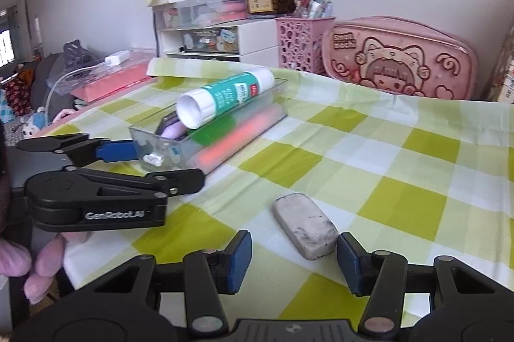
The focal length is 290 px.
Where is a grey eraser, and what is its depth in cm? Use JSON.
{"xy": [311, 231], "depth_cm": 16.8}
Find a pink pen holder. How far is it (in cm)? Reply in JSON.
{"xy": [300, 37], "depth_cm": 44.1}
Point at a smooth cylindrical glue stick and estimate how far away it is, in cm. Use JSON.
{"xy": [200, 105], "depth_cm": 21.1}
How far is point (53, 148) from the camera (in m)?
0.170
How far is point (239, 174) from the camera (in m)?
0.238
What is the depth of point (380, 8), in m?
0.405
